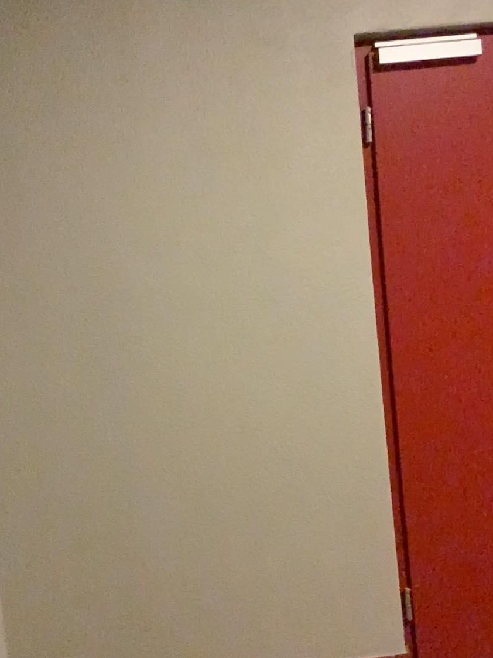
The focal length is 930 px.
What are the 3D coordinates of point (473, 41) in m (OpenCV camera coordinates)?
(0.75, -0.94, 3.15)

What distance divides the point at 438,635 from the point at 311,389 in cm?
100

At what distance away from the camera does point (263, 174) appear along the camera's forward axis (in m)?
3.08

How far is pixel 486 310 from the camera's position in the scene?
3230 mm

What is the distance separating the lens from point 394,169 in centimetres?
317

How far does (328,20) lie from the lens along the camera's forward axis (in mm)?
3091

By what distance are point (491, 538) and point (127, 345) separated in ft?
4.74

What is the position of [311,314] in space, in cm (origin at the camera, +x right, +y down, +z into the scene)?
(22, -5, 312)

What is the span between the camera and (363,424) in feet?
10.4

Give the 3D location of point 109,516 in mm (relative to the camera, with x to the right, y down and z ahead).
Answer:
(-458, 627, 3079)

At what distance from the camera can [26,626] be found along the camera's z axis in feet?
10.0

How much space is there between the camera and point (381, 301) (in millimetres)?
3182

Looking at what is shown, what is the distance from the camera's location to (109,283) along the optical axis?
3.04 meters

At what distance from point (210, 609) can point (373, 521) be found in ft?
2.07

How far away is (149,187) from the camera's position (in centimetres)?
305

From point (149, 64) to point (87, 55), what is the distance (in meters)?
0.20
